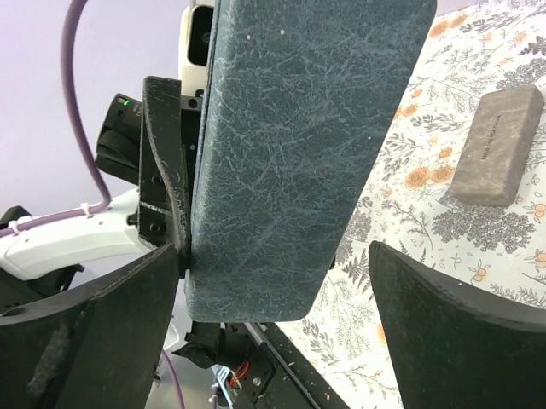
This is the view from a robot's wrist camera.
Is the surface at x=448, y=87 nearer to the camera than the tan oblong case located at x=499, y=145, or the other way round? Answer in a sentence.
Between the surface at x=448, y=87 and the tan oblong case located at x=499, y=145, the nearer to the camera turns out to be the tan oblong case located at x=499, y=145.
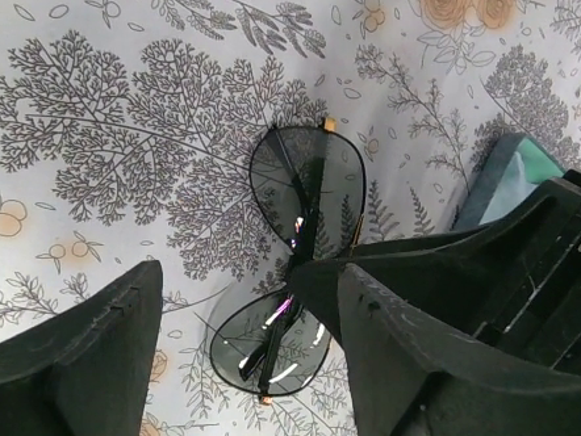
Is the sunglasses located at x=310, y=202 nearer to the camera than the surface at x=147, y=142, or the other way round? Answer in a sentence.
Between the sunglasses located at x=310, y=202 and the surface at x=147, y=142, the nearer to the camera turns out to be the surface at x=147, y=142.
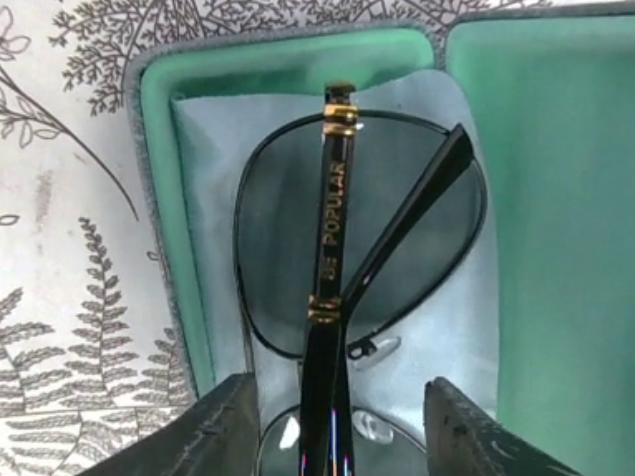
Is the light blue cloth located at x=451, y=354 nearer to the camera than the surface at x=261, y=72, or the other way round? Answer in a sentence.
Between the light blue cloth located at x=451, y=354 and the surface at x=261, y=72, the nearer to the camera turns out to be the surface at x=261, y=72.
